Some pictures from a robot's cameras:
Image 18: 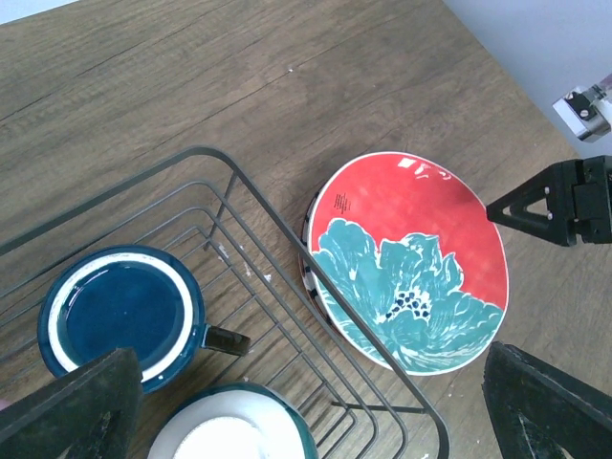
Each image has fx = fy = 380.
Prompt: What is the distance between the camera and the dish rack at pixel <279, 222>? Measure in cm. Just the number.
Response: 23.7

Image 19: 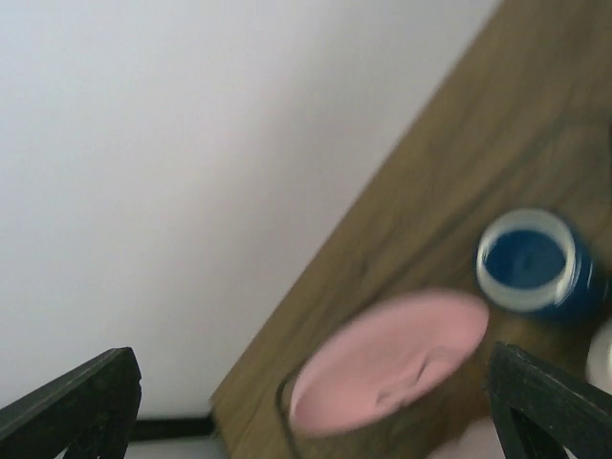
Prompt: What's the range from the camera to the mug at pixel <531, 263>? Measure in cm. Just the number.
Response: 28.8

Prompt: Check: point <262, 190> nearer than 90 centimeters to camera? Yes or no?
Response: yes

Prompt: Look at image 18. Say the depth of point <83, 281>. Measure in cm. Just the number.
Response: 19.5

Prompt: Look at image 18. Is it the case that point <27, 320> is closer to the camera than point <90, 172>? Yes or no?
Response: yes

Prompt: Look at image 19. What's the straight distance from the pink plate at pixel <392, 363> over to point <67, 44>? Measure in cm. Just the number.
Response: 40.6

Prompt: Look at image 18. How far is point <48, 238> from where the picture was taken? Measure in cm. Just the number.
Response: 29.2

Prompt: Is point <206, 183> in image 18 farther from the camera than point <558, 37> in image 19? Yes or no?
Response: no

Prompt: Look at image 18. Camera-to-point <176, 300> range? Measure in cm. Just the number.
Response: 20.8

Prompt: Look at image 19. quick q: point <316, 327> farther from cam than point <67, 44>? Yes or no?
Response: yes

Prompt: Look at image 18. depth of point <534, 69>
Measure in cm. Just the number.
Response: 56.8

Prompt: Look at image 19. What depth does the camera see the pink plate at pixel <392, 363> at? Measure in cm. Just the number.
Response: 36.4

